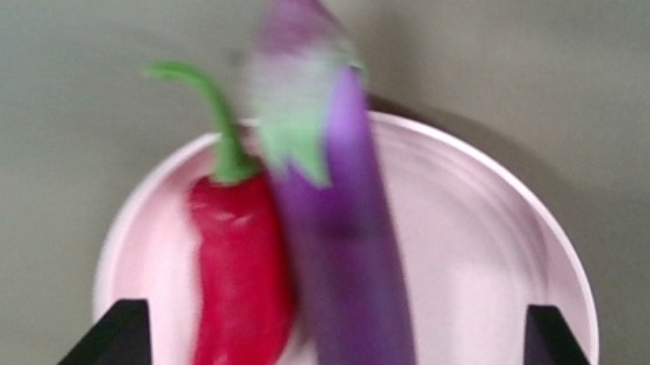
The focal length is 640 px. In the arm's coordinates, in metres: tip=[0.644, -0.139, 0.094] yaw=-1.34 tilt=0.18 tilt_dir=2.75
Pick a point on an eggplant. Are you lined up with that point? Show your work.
Eggplant: at (348, 291)
Going straight down, the gripper lands at: (360, 262)
Error right in the picture ≈ -0.005 m
Error up in the picture ≈ -0.011 m
Picture right, in the arm's axes = (cos(yaw), sin(yaw)) = (cos(-1.34), sin(-1.34)) = (0.229, -0.973)
Picture up, in the arm's axes = (-sin(yaw), cos(yaw)) = (0.973, 0.229)
Move = error right × picture right + error up × picture up = -0.005 × (0.229, -0.973) + (-0.011) × (0.973, 0.229) = (-0.012, 0.002) m
Goal = tip + move = (0.644, -0.139) + (-0.012, 0.002) = (0.632, -0.137) m
Distance to move = √((-0.012)² + 0.002²) = 0.012 m
Lined up (within 0.02 m)? 0.012 < 0.02, so yes
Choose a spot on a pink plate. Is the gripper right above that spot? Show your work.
Pink plate: at (489, 257)
Going straight down, the gripper lands at: (360, 262)
Error right in the picture ≈ 0.044 m
Error up in the picture ≈ -0.020 m
Picture right, in the arm's axes = (cos(yaw), sin(yaw)) = (cos(-1.34), sin(-1.34)) = (0.229, -0.973)
Picture up, in the arm's axes = (-sin(yaw), cos(yaw)) = (0.973, 0.229)
Move = error right × picture right + error up × picture up = 0.044 × (0.229, -0.973) + (-0.020) × (0.973, 0.229) = (-0.009, -0.047) m
Goal = tip + move = (0.644, -0.139) + (-0.009, -0.047) = (0.635, -0.186) m
Distance to move = √((-0.009)² + (-0.047)²) = 0.048 m
Lined up (within 0.02 m)? 0.048 ≥ 0.02, so no
